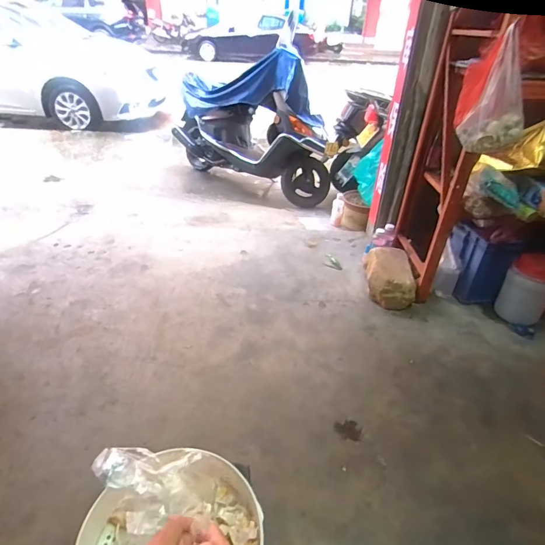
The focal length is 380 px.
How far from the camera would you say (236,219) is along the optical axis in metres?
2.565

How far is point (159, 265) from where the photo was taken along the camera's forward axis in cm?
195.5

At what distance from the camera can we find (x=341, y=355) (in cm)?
141.2

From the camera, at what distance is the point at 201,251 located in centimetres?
207.5

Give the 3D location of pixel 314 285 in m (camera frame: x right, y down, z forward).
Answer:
(0.206, 0.064, 1.841)

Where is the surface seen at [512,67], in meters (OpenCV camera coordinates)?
(0.712, -0.609, 1.123)

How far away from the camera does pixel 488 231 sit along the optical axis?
5.317ft

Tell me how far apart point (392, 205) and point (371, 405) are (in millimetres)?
1136

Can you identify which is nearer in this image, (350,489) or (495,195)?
(350,489)

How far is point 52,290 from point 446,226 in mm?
1731

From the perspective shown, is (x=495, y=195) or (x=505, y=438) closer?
(x=505, y=438)

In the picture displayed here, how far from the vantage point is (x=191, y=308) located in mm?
1653

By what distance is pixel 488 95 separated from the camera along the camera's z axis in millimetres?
1164

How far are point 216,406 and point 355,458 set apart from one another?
1.457 ft

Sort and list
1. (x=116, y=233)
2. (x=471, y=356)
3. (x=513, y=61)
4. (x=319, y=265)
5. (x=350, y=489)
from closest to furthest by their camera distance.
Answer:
(x=350, y=489) → (x=513, y=61) → (x=471, y=356) → (x=319, y=265) → (x=116, y=233)

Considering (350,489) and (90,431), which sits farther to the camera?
(90,431)

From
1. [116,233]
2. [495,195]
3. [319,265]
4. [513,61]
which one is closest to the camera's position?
[513,61]

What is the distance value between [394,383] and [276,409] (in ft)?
1.524

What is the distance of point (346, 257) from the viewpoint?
211.0 cm

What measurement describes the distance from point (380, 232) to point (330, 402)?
1065 mm

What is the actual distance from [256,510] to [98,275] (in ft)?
5.145

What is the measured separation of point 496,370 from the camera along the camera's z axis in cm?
149.2

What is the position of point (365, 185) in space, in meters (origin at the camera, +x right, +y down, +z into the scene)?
(0.578, -0.538, 2.349)
